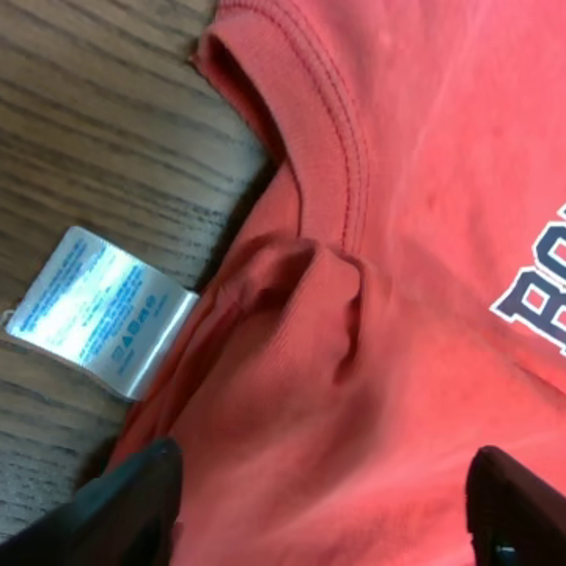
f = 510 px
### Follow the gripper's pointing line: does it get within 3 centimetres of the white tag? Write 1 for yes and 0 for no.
0

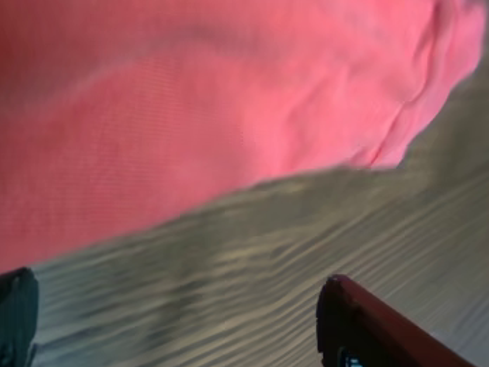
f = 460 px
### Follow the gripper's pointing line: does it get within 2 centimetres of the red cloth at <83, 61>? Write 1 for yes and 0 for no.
0

